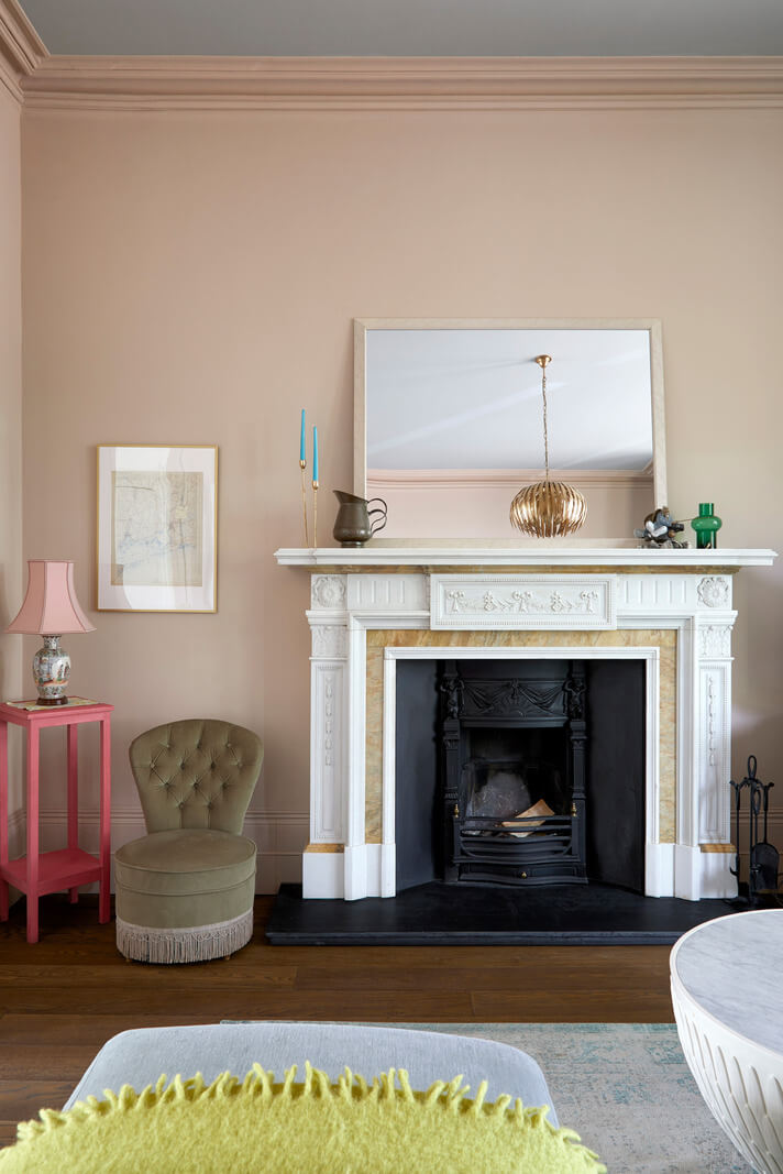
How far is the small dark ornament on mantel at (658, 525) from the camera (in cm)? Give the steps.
Opposite edges: (635, 530), (685, 529)
Physical span: about 20.7 cm
Span in the image = sqrt((685 - 635)^2 + (530 - 529)^2) = 50 px
Focal length: about 740 px
Depth = focal length * physical span / span in the image = 740 * 20.7 / 50 = 306.4 cm
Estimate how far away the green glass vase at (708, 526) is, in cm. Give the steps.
Opposite edges: (706, 503), (706, 548)
Physical span: about 19.0 cm
Span in the image = 548 - 503 = 45 px
Depth = focal length * physical span / span in the image = 740 * 19.0 / 45 = 312.4 cm
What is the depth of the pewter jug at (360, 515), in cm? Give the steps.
Opposite edges: (344, 491), (344, 546)
Physical span: about 23.0 cm
Span in the image = 546 - 491 = 55 px
Depth = focal length * physical span / span in the image = 740 * 23.0 / 55 = 309.5 cm
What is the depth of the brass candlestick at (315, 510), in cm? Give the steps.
Opposite edges: (315, 481), (315, 548)
Physical span: about 29.4 cm
Span in the image = 548 - 481 = 67 px
Depth = focal length * physical span / span in the image = 740 * 29.4 / 67 = 324.7 cm
